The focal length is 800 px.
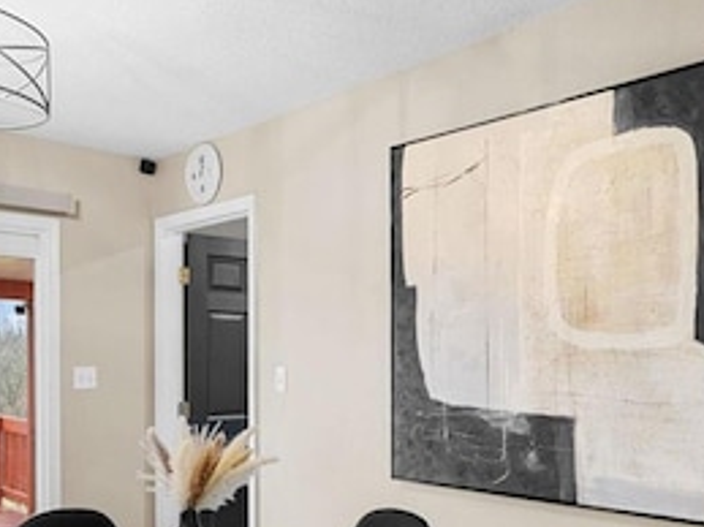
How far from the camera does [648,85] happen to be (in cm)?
237

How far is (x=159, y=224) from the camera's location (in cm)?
467

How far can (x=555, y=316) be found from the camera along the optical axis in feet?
8.33

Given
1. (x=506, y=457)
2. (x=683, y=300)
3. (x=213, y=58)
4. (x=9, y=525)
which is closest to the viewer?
(x=683, y=300)

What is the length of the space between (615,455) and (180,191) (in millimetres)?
2948

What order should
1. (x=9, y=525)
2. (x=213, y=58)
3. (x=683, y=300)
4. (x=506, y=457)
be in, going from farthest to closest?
(x=9, y=525)
(x=213, y=58)
(x=506, y=457)
(x=683, y=300)

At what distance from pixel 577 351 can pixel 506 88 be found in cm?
98

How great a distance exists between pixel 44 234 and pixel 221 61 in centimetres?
167

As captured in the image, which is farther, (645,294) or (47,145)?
(47,145)

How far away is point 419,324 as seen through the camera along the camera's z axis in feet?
9.95

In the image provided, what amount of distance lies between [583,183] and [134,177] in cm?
292

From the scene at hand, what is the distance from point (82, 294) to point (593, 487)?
9.90ft

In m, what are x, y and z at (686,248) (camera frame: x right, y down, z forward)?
(0.96, -0.04, 2.22)

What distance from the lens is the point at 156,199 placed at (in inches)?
185

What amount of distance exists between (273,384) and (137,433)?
113 cm

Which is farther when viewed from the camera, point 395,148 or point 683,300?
point 395,148

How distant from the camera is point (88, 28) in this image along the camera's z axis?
2.96 m

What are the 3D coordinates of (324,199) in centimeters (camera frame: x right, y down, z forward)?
(-11, -27, 359)

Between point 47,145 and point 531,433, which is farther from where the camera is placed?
point 47,145

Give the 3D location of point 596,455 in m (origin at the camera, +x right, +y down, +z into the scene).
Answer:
(0.76, 0.60, 2.38)

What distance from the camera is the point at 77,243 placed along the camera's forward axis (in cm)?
441

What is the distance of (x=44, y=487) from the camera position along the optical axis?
4154 mm

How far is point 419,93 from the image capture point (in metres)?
3.18
